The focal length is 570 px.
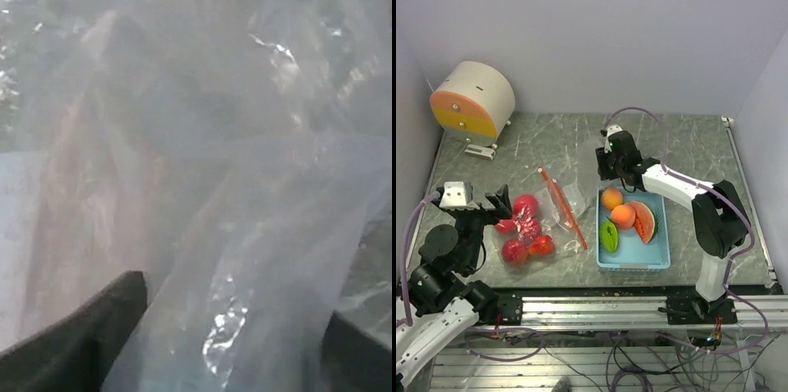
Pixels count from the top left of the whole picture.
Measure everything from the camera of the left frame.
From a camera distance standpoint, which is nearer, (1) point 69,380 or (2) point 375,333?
(1) point 69,380

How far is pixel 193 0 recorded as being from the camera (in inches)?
9.54

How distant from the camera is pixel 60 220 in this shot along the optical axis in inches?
9.75

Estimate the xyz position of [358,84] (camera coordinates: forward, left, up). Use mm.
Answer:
(231, -67, 46)

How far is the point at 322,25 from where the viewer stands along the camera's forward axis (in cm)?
23.4

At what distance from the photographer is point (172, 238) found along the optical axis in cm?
24.0

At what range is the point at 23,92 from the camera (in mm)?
252

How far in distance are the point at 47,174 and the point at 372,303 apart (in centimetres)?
14.6

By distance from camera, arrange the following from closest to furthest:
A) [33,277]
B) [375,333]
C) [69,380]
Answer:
[69,380] → [375,333] → [33,277]

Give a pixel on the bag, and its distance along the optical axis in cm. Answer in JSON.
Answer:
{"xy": [225, 162], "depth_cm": 23.8}

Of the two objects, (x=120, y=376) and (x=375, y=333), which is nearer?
(x=120, y=376)

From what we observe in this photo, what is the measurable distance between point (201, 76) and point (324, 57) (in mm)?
51

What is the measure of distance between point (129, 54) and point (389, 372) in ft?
0.638

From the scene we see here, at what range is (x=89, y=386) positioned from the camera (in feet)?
0.269

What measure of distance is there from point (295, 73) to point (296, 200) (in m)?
0.052

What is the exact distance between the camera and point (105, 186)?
245 millimetres

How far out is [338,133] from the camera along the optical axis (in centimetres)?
23.1

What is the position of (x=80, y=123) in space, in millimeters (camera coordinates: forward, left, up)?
(248, 48, 31)
